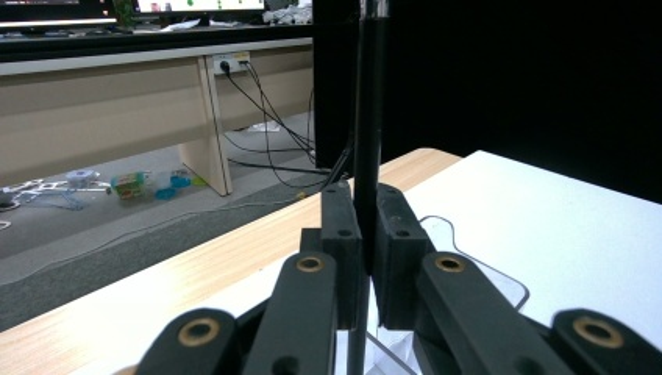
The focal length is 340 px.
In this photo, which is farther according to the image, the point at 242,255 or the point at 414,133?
the point at 414,133

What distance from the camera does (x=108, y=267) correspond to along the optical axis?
4.199 feet

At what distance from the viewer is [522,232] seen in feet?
1.136

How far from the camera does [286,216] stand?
0.412 m

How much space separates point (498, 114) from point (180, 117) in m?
1.183

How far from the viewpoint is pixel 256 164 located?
201.9cm

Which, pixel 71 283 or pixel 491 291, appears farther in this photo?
pixel 71 283

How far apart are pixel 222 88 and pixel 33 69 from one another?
615mm

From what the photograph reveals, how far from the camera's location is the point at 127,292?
30.3 cm

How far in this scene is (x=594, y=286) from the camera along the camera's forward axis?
280mm

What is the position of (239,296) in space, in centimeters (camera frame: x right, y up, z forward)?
(-7.4, -8.8, 27.5)

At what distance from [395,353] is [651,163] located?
904mm

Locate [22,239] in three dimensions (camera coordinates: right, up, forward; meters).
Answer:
(-1.307, -0.223, 1.425)

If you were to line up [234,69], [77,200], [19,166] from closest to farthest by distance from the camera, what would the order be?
[19,166]
[234,69]
[77,200]

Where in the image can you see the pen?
[367,117]

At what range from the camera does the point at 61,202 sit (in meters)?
1.687

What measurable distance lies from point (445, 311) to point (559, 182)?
467 millimetres

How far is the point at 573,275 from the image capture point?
29.0cm
